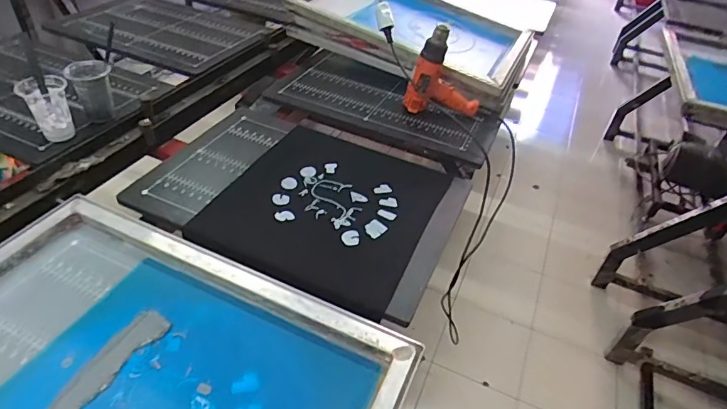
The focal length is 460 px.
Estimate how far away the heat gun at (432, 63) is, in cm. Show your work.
Edge pixels: (441, 23), (441, 105)
Real size ~ 20.9 cm
Apparent size = 105 - 23 = 82 px
Depth = focal length * real size / apparent size = 460 * 20.9 / 82 = 117.2 cm
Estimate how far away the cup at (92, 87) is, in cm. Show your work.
Edge pixels: (92, 60), (92, 122)
Real size ~ 14.4 cm
Apparent size = 122 - 60 = 62 px
Depth = focal length * real size / apparent size = 460 * 14.4 / 62 = 106.8 cm
